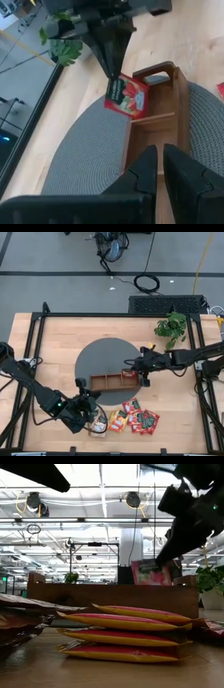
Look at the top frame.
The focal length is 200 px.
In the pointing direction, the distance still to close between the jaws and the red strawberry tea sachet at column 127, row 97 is 194 mm.
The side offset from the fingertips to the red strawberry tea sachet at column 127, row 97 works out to 29 mm to the left.
